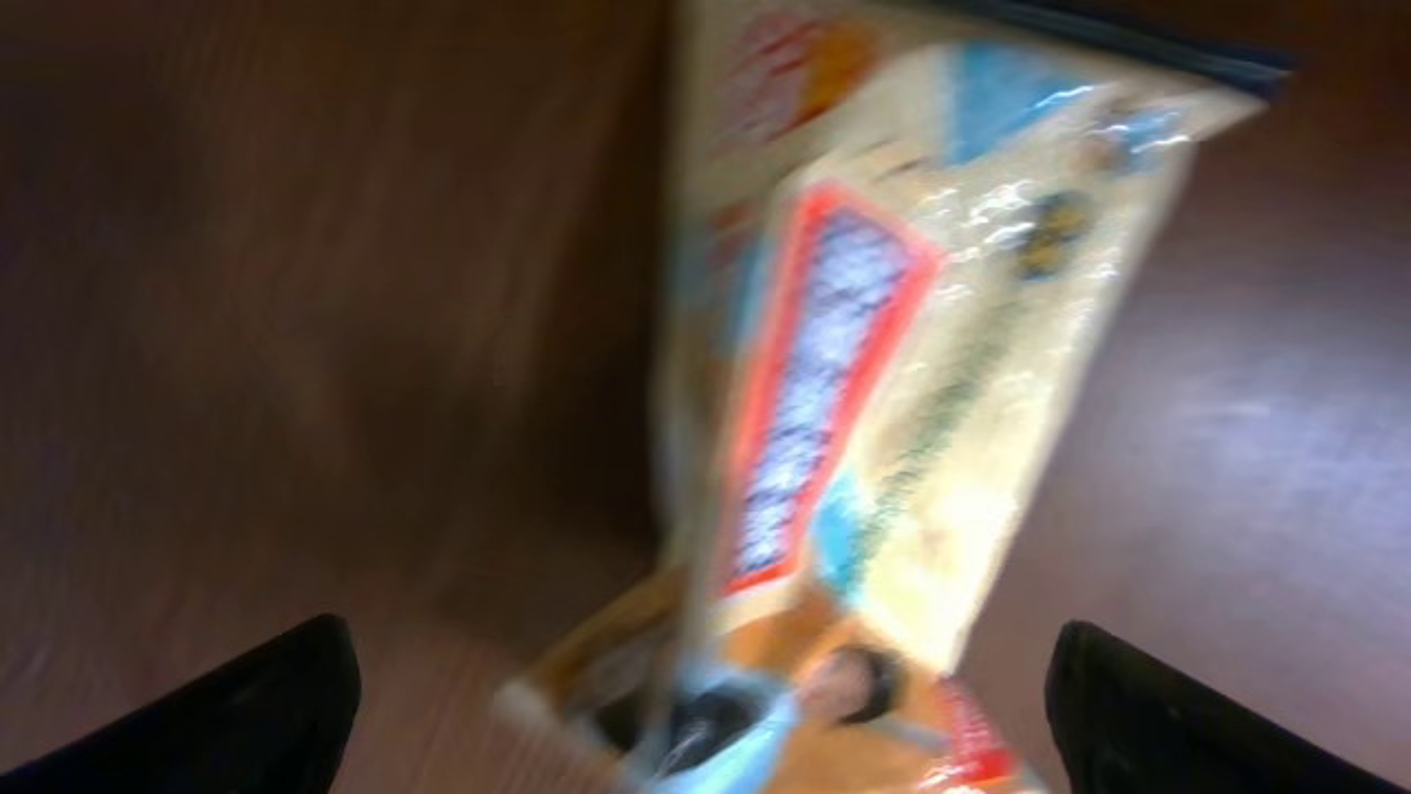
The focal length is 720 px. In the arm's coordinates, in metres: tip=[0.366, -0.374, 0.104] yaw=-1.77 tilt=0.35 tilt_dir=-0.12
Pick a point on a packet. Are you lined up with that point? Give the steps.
Packet: at (772, 640)
Spot straight below the gripper: (707, 537)
Offset right in the image ≈ 0.014 m
Offset up in the image ≈ -0.026 m
Image right, in the arm's axes = (cos(yaw), sin(yaw)) = (cos(-1.77), sin(-1.77)) = (-0.198, -0.980)
Image up, in the arm's axes = (-sin(yaw), cos(yaw)) = (0.980, -0.198)
Move = offset right × image right + offset up × image up = 0.014 × (-0.198, -0.980) + (-0.026) × (0.980, -0.198) = (-0.028, -0.009) m
New position = tip + move = (0.366, -0.374) + (-0.028, -0.009) = (0.338, -0.383) m
Length of the move = √((-0.028)² + (-0.009)²) = 0.029 m
Lined up (within 0.02 m)? 0.029 ≥ 0.02, so no
